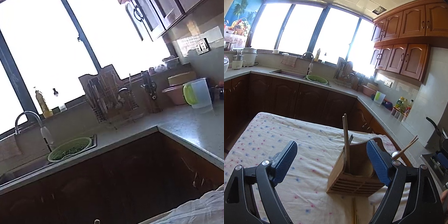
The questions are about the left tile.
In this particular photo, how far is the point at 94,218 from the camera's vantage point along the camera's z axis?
1.273m

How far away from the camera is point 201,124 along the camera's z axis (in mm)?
954

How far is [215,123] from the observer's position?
0.905m

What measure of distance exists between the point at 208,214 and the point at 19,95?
180.9cm

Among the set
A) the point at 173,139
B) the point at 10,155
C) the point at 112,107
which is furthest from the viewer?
the point at 10,155

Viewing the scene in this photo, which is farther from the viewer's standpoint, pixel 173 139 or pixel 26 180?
pixel 26 180

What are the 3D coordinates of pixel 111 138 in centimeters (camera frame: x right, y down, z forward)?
(-0.3, 15.5, 137.2)

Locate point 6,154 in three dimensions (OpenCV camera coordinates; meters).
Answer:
(-0.831, 0.317, 1.735)

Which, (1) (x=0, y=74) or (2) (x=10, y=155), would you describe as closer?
(2) (x=10, y=155)

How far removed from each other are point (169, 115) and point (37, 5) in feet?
4.845

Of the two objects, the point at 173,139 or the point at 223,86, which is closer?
the point at 173,139

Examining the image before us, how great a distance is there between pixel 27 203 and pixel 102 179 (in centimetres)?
46.2

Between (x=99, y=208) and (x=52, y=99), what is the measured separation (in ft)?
3.122

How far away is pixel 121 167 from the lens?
1267 millimetres

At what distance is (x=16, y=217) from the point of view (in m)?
1.235

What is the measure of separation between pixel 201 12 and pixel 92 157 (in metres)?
0.938

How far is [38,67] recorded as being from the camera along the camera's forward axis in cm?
193.9

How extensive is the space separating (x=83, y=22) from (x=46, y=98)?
742 mm

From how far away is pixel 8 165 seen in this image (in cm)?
174.3

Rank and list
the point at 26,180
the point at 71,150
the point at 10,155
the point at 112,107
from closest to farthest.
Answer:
1. the point at 26,180
2. the point at 71,150
3. the point at 112,107
4. the point at 10,155

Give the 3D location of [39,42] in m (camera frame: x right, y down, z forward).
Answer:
(-0.591, -0.620, 1.937)

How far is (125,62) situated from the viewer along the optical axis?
197.5 cm

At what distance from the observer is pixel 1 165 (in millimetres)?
1754
